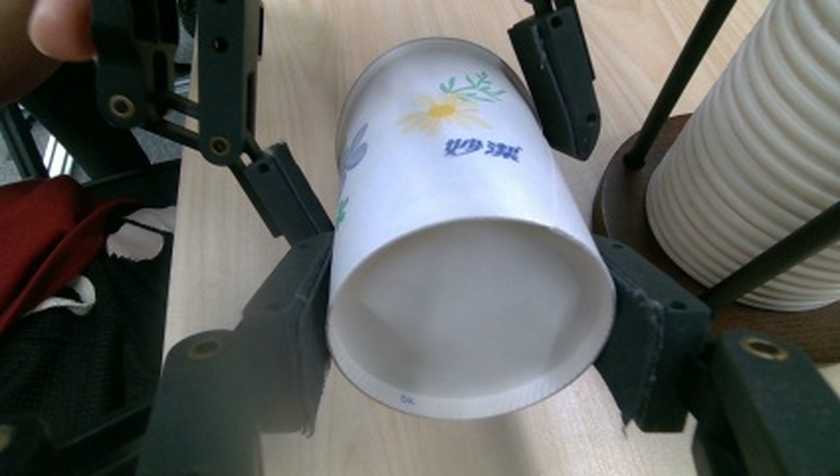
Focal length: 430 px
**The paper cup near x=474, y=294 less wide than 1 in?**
no

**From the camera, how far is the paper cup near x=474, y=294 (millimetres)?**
67 mm

